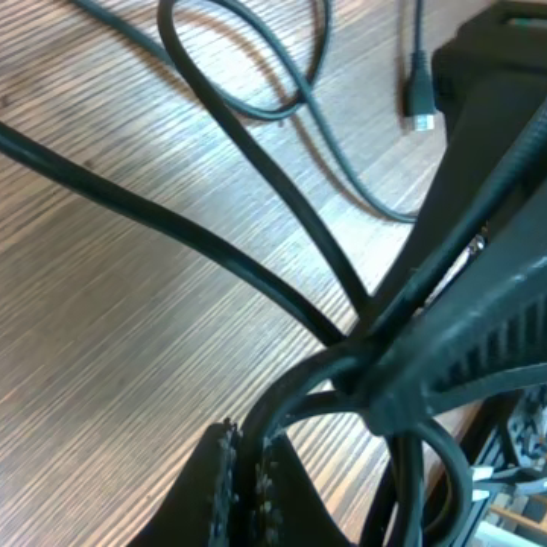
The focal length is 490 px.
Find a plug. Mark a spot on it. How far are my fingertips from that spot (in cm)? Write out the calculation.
Where the fingertips would meet: at (243, 449), depth ≈ 9.5 cm
Plug: at (418, 88), depth ≈ 33.0 cm
Ahead = object depth - fingertip depth = 33.0 - 9.5 = 23.5 cm
Right of the fingertips ≈ 11.5 cm
Down from the fingertips ≈ -15.9 cm
Straight-line distance = √(ahead² + right² + down²) = √(23.5² + 11.5² + (-15.9)²) = 30.6 cm
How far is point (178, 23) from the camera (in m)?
0.223
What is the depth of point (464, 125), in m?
0.107
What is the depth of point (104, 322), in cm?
21.1
